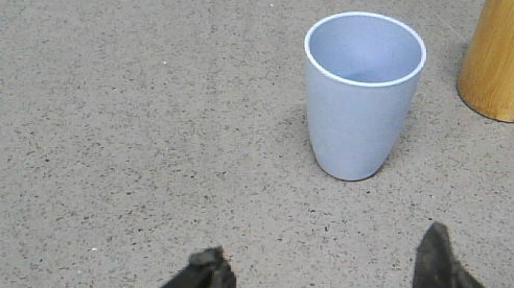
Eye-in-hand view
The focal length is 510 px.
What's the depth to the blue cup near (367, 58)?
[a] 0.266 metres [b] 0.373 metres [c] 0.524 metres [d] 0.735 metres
[b] 0.373 metres
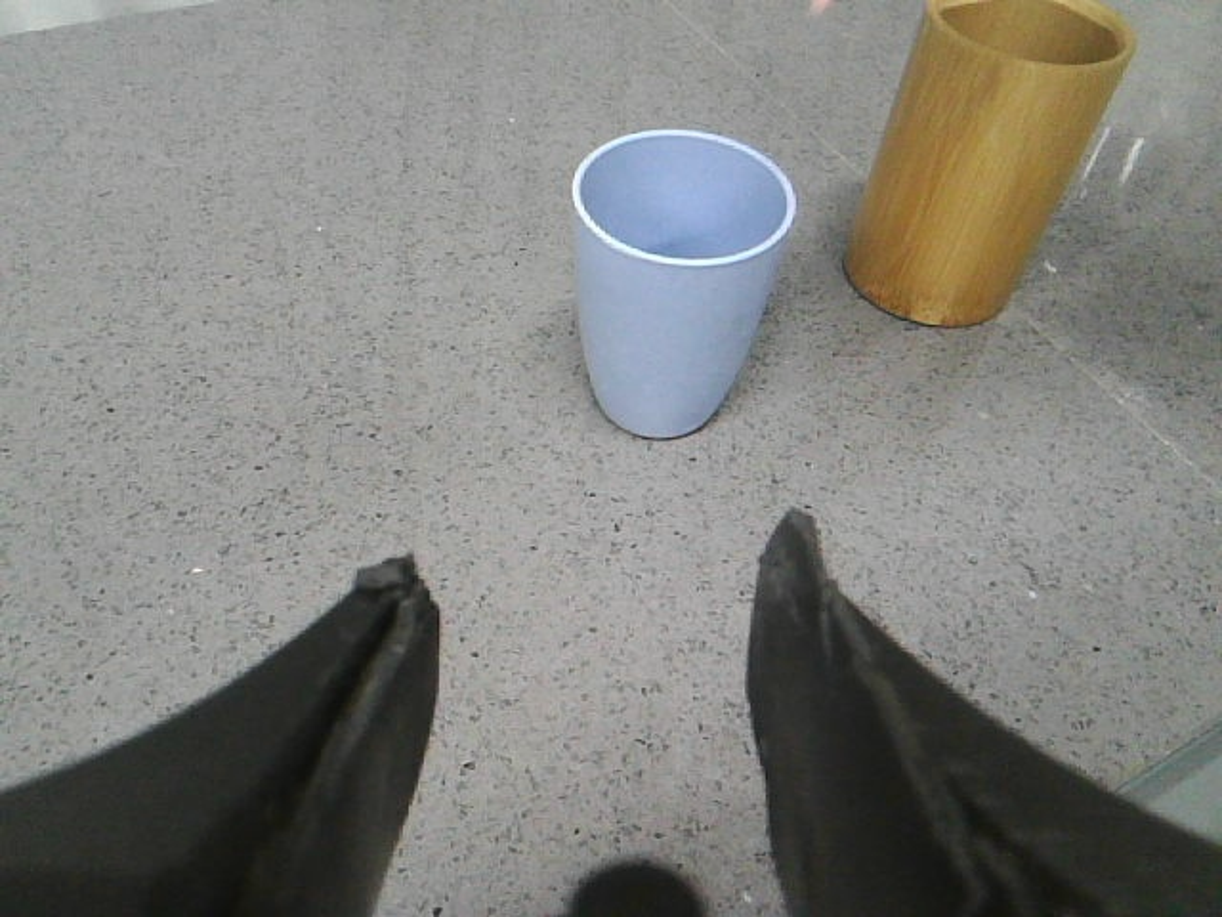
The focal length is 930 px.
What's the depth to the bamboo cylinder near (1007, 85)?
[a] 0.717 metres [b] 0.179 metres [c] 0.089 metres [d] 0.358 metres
[d] 0.358 metres
